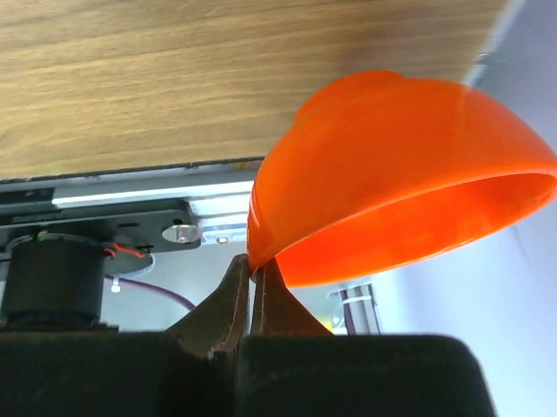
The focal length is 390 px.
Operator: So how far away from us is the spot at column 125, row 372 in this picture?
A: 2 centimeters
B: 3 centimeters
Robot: B
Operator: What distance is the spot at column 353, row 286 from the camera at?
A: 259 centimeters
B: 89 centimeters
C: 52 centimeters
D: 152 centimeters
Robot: C
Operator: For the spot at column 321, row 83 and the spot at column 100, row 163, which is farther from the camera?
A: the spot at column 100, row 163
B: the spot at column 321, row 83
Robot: A
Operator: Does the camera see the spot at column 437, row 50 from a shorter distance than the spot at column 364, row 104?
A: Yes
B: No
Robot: B
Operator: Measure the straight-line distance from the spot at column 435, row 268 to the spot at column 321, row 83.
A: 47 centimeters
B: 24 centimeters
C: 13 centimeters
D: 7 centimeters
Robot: B
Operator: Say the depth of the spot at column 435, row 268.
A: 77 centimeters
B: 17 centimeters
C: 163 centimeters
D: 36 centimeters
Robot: D
